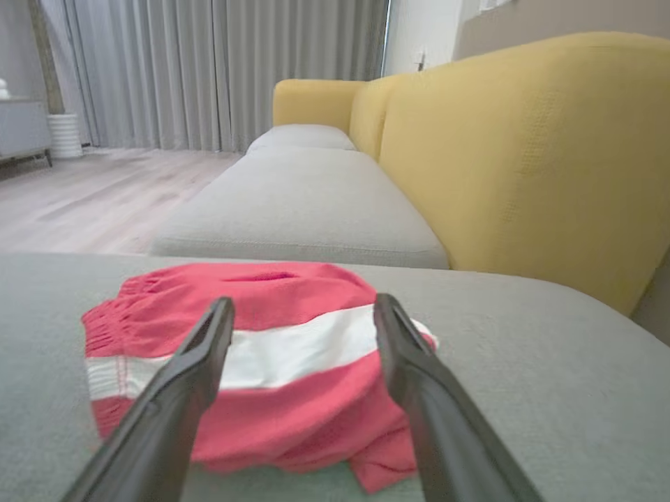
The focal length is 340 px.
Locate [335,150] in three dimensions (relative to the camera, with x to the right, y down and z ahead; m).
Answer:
(-0.002, -0.405, 1.444)

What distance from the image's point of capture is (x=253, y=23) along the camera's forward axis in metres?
3.158

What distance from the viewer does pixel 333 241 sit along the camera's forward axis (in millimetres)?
622

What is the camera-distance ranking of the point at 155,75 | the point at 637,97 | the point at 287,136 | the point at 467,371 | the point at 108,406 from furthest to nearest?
the point at 155,75 → the point at 287,136 → the point at 637,97 → the point at 467,371 → the point at 108,406

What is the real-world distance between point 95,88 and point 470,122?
3.860m

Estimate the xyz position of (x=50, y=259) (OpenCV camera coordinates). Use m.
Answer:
(-0.357, 0.009, 0.393)

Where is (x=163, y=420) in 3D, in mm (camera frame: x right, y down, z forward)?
(-34, 34, 63)

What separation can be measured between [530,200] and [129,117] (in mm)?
3856

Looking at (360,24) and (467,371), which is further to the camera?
(360,24)

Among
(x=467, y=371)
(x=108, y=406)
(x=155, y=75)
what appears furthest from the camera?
(x=155, y=75)

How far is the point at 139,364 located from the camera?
0.162 metres

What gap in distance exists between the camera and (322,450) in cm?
16.9

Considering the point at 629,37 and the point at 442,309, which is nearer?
the point at 442,309

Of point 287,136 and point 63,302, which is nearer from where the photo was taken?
point 63,302

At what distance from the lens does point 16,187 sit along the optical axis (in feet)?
6.428

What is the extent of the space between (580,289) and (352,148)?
136.0cm

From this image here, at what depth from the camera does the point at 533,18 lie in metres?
1.100

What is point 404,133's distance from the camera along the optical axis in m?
1.185

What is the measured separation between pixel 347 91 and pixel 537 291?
2.486 metres

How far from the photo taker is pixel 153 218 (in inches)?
63.66

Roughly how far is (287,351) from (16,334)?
0.806 feet

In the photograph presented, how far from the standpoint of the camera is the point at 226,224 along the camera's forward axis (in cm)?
62.7

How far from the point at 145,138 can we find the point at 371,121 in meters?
2.769
